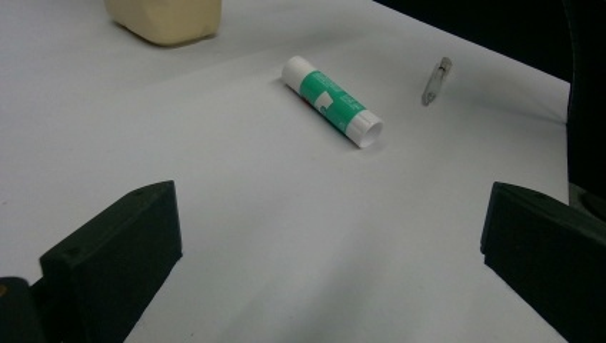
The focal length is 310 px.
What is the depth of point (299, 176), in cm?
20.1
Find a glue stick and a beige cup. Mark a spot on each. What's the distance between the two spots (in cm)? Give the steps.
Glue stick: pixel (335, 103), depth ≈ 23.3 cm
Beige cup: pixel (170, 22), depth ≈ 25.7 cm
Gap in the image plane ≈ 15.3 cm
Depth gap = 25.7 − 23.3 = 2.4 cm
Distance = √(gap in the image plane² + depth gap²) = √(15.3² + 2.4²) = 15.5 cm
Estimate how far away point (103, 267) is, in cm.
5.8
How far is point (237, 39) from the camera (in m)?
0.321
